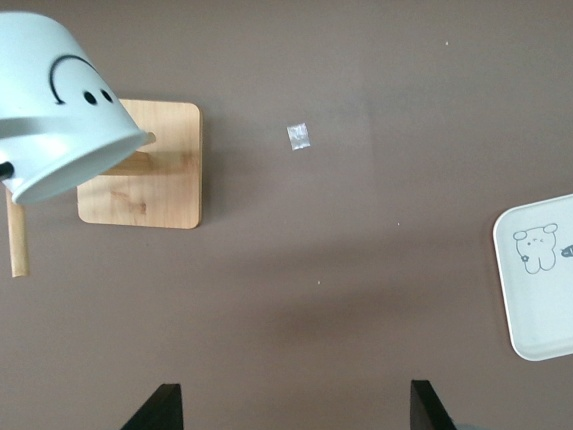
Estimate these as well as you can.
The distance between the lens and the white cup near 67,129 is 0.226 meters.
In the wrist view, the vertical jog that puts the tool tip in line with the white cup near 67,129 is 0.124 meters up.
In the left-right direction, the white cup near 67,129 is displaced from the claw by 0.140 meters left.
